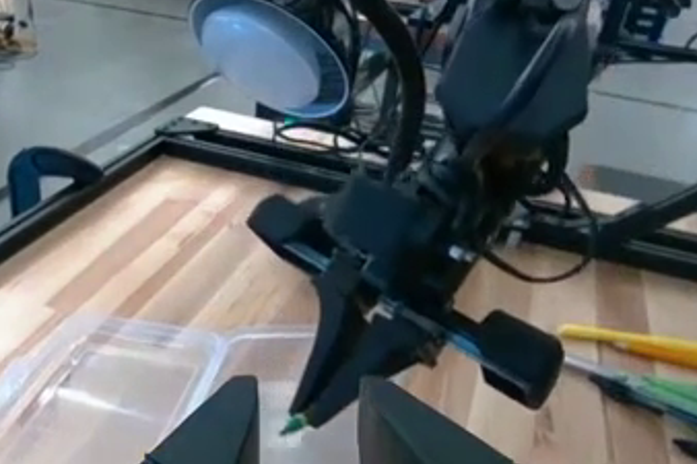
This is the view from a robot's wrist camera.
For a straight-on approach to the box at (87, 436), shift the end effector 0.119m left and 0.175m down.
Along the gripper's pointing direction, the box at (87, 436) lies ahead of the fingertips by 0.275m.
